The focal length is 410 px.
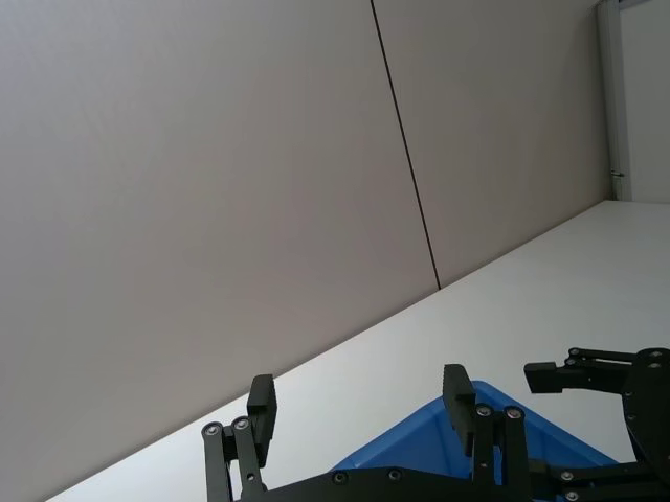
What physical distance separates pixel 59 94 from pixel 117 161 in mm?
80

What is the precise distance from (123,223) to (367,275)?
32.7 cm

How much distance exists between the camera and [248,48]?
481mm

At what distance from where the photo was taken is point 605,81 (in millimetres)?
718

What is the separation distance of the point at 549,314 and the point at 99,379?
538mm

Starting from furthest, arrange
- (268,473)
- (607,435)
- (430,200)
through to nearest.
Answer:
(430,200) > (268,473) > (607,435)

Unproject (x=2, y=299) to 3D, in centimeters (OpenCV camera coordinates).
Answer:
(-32.9, 5.4, 40.3)

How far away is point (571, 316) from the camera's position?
1.637ft

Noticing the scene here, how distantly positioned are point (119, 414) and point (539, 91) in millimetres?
770

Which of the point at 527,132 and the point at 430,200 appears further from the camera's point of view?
the point at 527,132

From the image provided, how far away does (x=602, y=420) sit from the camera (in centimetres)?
35.2

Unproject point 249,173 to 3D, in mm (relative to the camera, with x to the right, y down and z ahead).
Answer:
(-106, -88, 503)

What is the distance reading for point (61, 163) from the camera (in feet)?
1.355

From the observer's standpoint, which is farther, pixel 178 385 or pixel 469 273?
pixel 469 273

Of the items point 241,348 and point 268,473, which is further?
point 241,348

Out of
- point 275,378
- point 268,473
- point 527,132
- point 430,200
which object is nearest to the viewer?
point 268,473

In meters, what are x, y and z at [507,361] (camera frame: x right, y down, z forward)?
(0.189, 0.130, 0.456)

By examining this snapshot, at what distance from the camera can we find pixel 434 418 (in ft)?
1.042

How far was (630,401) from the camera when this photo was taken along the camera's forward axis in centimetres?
17.8

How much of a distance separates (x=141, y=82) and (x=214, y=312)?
272 millimetres

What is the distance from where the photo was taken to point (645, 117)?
2.222ft

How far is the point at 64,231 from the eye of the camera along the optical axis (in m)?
0.422

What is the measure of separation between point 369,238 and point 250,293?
0.606 ft
